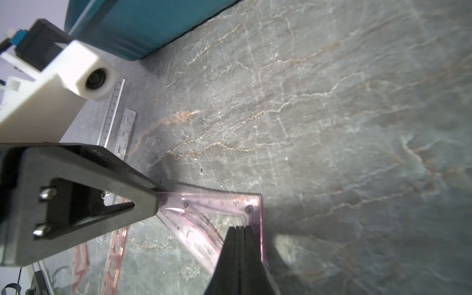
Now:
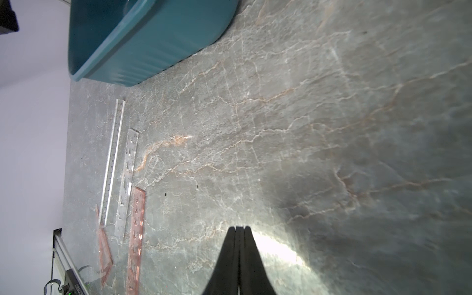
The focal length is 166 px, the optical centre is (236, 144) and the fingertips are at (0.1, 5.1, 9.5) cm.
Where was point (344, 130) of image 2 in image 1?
[418, 85]
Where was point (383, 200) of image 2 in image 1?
out of view
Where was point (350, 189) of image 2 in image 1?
[430, 165]
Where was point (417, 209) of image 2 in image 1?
out of view
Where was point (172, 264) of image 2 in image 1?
[161, 267]
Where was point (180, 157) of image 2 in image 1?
[183, 137]
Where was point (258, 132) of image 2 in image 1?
[289, 99]
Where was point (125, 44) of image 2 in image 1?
out of view
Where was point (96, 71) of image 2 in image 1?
[95, 28]
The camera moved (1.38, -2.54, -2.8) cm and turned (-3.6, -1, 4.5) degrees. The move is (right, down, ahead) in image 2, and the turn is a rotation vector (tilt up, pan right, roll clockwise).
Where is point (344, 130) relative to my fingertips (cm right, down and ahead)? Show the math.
In image 1: (418, 85)
Lens distortion: small
With the camera's turn undone = (418, 85) rotated by (3.6, 1, -4.5) degrees = (424, 57)
Disparity in x = 424 - 344 = 80 px
Pixels from centre = 424 - 236 = 188 px
Depth = (focal length × move right - pixels from centre × move ahead) / disparity = (166 × 1.38 - 188 × (-2.8)) / 80 = (229.08 - (-526.4)) / 80 = 755.48 / 80 = 9.4 cm
Right of the camera = (x - centre x) × depth / focal length = (344 - 236) × 9.4 / 166 = 6.1 cm
Down from the camera = (y - centre y) × depth / focal length = (130 - 144) × 9.4 / 166 = -0.8 cm
From the fingertips = (right, down, depth) - fingertips = (6.1, -0.8, 9.4) - (0.1, 5.1, 9.5) = (6.0, -5.9, -0.1) cm
Between the fingers? no
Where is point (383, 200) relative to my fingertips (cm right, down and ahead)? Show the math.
In image 1: out of view, so can't triangulate
Depth ≈ 8.3 cm
Right of the camera ≈ 7.4 cm
Down from the camera ≈ 2.6 cm
From the fingertips = (right, down, depth) - fingertips = (7.4, 2.6, 8.3) - (0.1, 5.1, 9.5) = (7.3, -2.5, -1.2) cm
Between the fingers? no
